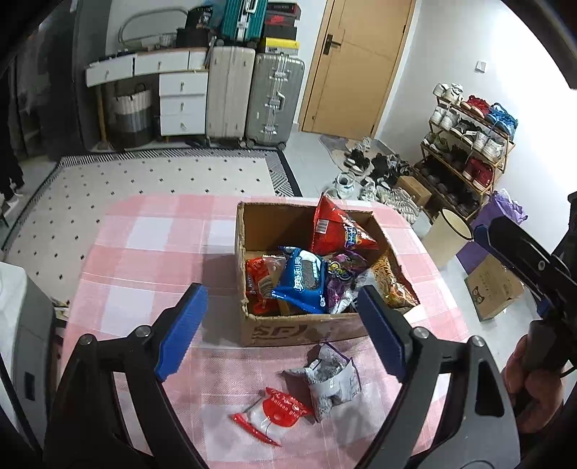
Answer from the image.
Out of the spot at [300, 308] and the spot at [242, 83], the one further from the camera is the spot at [242, 83].
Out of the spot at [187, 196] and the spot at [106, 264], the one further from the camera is the spot at [187, 196].
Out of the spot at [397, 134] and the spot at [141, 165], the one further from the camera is the spot at [397, 134].
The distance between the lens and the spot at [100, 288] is 27.5 cm.
